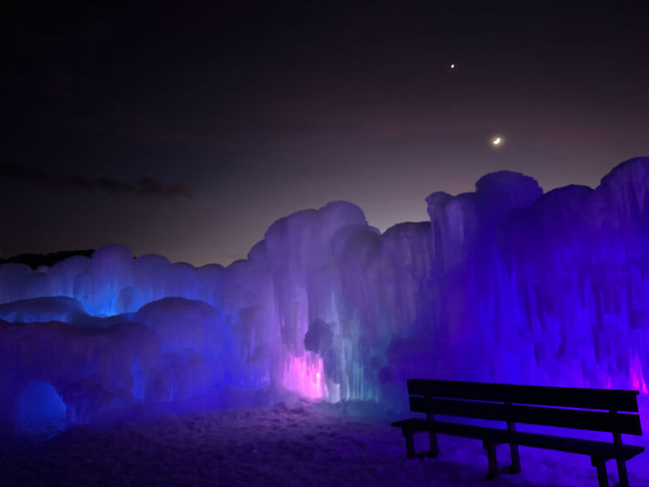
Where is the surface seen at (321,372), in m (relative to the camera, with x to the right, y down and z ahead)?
(-0.08, 3.12, 11.28)

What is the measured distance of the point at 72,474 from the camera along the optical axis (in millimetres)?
5689

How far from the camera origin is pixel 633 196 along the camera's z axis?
6088 mm

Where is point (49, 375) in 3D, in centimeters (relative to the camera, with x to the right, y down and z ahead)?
(-536, 258, 924)

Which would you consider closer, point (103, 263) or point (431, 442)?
point (431, 442)

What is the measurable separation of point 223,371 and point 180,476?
7374 millimetres

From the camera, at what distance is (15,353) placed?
914cm

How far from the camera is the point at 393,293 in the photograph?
9297 millimetres

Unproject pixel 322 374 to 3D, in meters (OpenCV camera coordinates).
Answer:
(-0.04, 3.03, 10.79)

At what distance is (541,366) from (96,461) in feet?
21.1

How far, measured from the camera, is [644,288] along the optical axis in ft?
19.4

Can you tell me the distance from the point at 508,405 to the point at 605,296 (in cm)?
247

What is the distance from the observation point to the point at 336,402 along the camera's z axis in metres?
9.96

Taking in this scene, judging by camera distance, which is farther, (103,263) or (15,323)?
(103,263)

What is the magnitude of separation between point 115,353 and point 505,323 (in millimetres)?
7699

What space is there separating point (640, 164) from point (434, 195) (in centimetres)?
323

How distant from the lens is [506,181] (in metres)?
7.75

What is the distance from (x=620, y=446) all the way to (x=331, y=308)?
7113mm

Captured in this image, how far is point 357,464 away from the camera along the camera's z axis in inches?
216

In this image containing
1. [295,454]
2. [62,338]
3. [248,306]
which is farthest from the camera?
[248,306]

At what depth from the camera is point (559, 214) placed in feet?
22.2

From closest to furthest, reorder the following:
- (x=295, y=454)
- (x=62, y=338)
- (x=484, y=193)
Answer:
(x=295, y=454), (x=484, y=193), (x=62, y=338)

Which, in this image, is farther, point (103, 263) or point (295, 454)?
point (103, 263)
